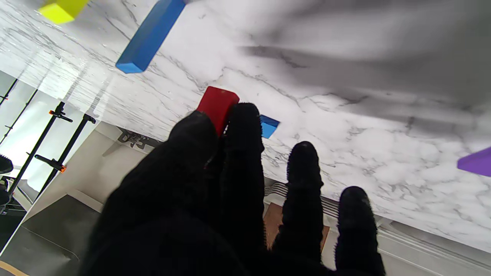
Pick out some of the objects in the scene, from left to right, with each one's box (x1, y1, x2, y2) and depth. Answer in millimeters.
1. black metal stand: [0, 102, 72, 214]; 1167 mm
2. black metal stand: [35, 114, 96, 199]; 847 mm
3. blue block: [116, 0, 185, 74]; 99 mm
4. blue block: [260, 115, 280, 139]; 201 mm
5. purple block: [457, 147, 491, 176]; 126 mm

